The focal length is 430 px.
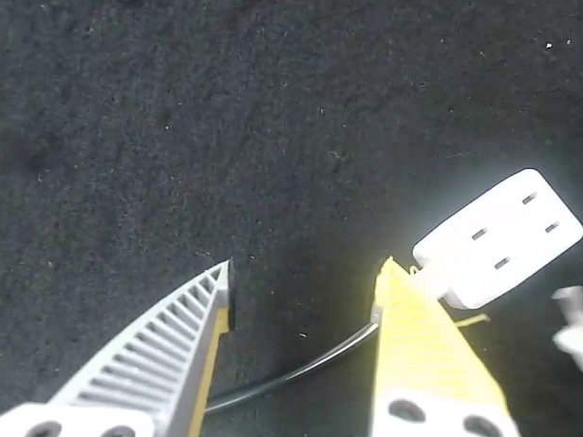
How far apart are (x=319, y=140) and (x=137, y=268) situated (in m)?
0.084

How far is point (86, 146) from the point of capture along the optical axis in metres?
0.162

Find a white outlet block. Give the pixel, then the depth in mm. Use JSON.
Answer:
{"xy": [500, 239], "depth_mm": 148}

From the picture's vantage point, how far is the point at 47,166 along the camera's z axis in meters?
0.160

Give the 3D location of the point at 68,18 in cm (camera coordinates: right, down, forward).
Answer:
(-9.2, -8.3, 17.5)

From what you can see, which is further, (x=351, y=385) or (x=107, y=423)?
(x=351, y=385)

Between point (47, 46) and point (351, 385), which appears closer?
point (351, 385)

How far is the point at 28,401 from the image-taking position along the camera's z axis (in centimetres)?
14.2

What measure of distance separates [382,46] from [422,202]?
6.8 cm

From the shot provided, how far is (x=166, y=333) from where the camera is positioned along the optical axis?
93mm

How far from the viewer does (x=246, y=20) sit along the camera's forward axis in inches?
7.07

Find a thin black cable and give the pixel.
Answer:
(297, 370)

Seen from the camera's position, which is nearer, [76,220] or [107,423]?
[107,423]

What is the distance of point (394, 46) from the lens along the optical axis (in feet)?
0.592

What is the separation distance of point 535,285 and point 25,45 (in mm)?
218

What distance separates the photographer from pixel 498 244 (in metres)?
0.147

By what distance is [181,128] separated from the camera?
6.56 inches

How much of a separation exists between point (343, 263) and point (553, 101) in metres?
0.109

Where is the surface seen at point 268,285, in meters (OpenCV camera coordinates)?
(-0.008, 0.024, 0.155)
